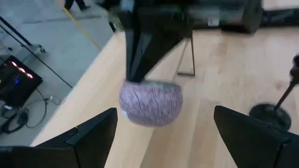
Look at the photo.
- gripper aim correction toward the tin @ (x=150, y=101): 1 cm to the left, 0 cm up
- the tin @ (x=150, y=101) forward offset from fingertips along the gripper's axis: 1 cm
